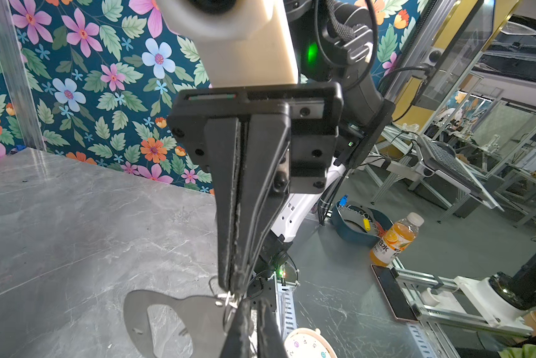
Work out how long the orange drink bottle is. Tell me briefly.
202 mm, roughly.
